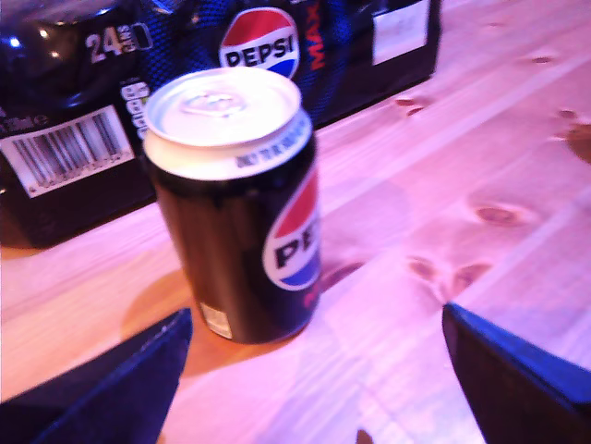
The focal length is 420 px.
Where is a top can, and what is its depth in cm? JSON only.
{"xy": [220, 106], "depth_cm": 14.3}
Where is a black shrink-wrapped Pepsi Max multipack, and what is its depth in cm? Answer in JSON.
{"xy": [83, 62], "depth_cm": 21.7}
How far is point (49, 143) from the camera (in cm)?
22.4
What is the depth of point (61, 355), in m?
0.205
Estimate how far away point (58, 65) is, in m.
0.211
